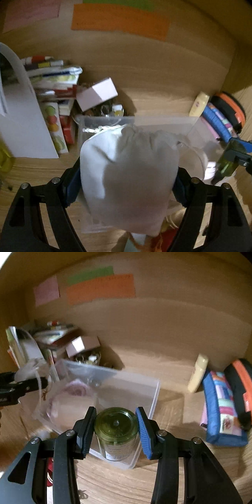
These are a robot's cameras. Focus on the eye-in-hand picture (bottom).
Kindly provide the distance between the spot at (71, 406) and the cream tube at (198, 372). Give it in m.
0.267 metres.
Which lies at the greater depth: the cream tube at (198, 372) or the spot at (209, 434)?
The cream tube at (198, 372).
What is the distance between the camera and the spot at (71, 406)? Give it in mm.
157 millimetres.
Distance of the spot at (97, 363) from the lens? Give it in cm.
32.3 centimetres.
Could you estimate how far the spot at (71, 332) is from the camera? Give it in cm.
31.1 centimetres.
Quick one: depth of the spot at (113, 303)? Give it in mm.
258 millimetres.
